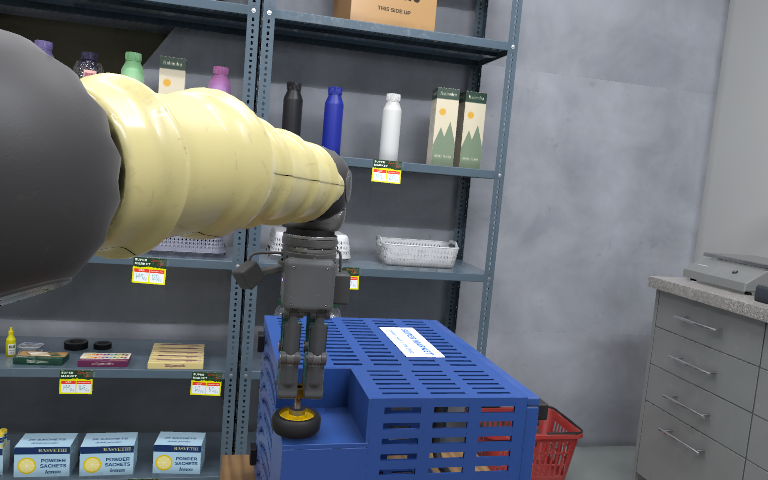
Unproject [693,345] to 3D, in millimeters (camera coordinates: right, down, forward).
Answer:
(1062, 362, 2160)

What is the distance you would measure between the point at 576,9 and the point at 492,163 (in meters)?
0.759

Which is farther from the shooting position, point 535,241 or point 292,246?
point 535,241

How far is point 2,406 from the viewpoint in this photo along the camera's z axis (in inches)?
94.86

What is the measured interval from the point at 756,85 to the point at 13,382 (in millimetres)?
3262

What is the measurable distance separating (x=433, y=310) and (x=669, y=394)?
3.201ft

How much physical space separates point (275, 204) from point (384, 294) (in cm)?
224.9

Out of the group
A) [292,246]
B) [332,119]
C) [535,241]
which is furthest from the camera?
[535,241]

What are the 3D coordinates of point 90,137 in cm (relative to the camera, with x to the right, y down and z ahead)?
(-11.2, -3.9, 24.0)

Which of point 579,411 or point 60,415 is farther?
point 579,411

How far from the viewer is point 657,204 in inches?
115.17

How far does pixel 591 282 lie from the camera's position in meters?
2.899

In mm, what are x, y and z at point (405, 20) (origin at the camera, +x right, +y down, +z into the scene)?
(77, -782, 2243)

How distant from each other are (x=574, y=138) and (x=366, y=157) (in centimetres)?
94.5

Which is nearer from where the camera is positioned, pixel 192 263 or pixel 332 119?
pixel 192 263

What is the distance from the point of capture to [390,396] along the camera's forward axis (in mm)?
747

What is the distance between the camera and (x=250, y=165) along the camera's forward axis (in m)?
0.370

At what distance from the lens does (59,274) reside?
244 mm

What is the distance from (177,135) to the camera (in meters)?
0.306

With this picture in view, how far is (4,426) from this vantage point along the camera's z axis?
2.420m

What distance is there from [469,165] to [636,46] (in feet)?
3.489

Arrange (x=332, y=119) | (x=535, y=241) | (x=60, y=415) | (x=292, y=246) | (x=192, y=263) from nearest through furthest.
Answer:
(x=292, y=246)
(x=192, y=263)
(x=332, y=119)
(x=60, y=415)
(x=535, y=241)

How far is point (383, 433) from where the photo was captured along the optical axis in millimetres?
743
